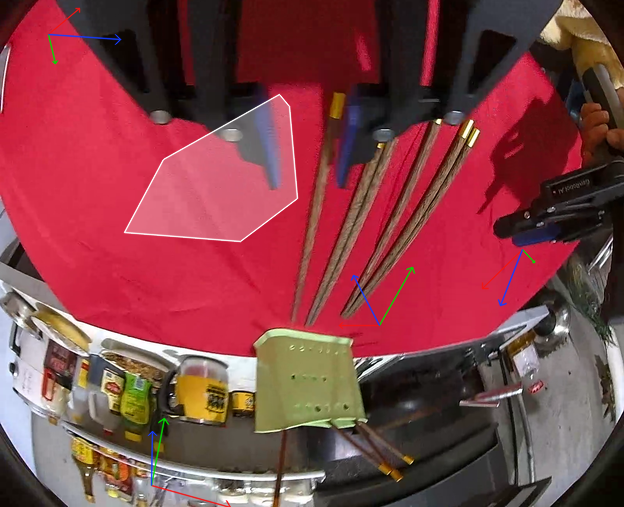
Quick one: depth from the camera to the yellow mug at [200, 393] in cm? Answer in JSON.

{"answer_cm": 32.1}

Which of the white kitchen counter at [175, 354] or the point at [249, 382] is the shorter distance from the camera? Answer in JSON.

{"answer": "white kitchen counter at [175, 354]"}

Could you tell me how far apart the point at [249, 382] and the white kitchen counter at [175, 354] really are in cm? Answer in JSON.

{"answer_cm": 24.3}

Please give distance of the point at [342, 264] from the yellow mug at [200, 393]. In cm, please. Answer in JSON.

{"answer_cm": 34.3}

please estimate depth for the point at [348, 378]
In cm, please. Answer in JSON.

{"answer_cm": 29.2}

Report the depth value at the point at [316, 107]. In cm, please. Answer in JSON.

{"answer_cm": 12.1}

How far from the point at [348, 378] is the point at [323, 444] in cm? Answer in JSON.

{"answer_cm": 55.8}

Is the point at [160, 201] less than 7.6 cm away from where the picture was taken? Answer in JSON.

{"answer": false}

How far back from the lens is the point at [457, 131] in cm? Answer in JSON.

{"answer_cm": 13.1}

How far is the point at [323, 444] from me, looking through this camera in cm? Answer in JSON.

{"answer_cm": 57.8}

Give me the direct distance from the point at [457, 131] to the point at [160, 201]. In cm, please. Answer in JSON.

{"answer_cm": 21.9}

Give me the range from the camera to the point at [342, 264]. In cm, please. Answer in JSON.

{"answer_cm": 21.1}

